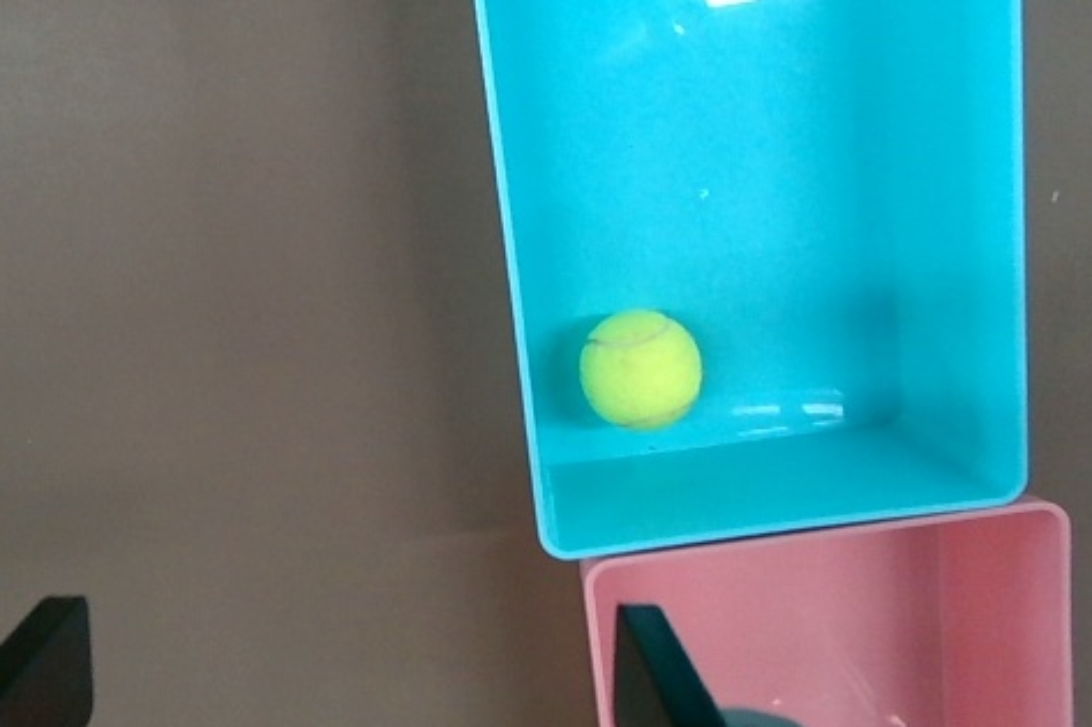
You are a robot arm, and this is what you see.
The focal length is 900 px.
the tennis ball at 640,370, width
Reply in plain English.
The real-world width of the tennis ball at 640,370 is close to 6.6 centimeters.
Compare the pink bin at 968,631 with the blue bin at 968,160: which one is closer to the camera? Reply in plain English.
The pink bin at 968,631 and the blue bin at 968,160 differ in depth, and the closer of them is the blue bin.
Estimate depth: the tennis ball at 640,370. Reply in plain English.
Measured from the camera, the tennis ball at 640,370 is 47.6 centimeters away.
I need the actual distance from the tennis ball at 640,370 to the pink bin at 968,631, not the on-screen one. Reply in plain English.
A straight line from the tennis ball at 640,370 to the pink bin at 968,631 would be 26.4 centimeters long.
